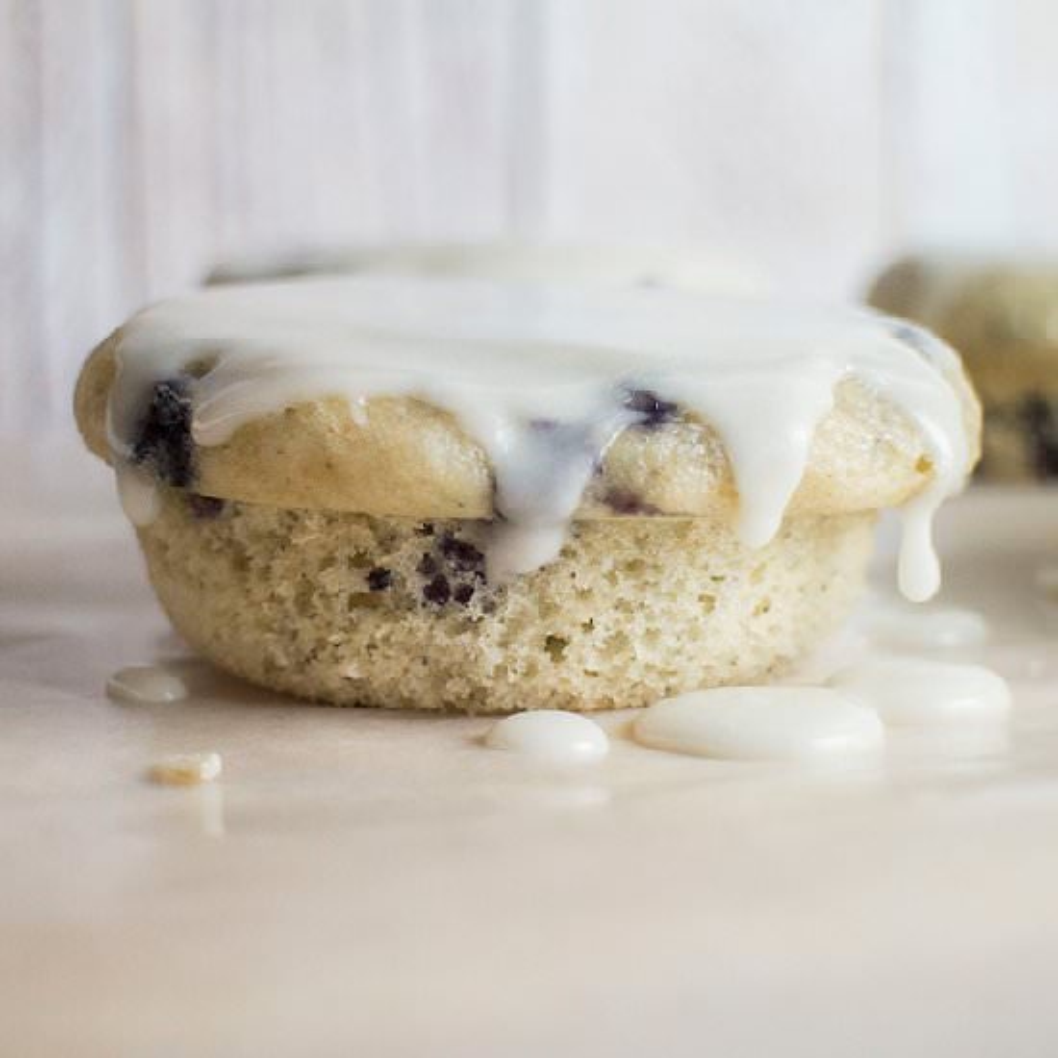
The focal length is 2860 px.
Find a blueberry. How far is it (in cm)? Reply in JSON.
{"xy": [168, 433], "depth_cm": 25.0}
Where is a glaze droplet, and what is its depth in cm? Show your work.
Location: (762, 724)
Edge pixels: (635, 722), (881, 728)
Span in the image = sqrt((881 - 635)^2 + (728 - 722)^2) = 246 px
Physical span: about 2.1 cm
Distance from the camera = focal length * physical span / span in the image = 2860 * 2.1 / 246 = 24.4 cm
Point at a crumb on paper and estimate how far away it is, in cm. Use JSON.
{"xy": [187, 768], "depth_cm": 22.9}
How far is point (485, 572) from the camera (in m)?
0.247
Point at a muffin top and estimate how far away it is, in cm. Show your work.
Location: (529, 406)
Edge pixels: (83, 383), (976, 429)
Span in the image = sqrt((976 - 83)^2 + (429 - 383)^2) = 894 px
Physical span: about 7.6 cm
Distance from the camera = focal length * physical span / span in the image = 2860 * 7.6 / 894 = 24.3 cm
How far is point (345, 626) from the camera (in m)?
0.252
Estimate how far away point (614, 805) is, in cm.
22.3
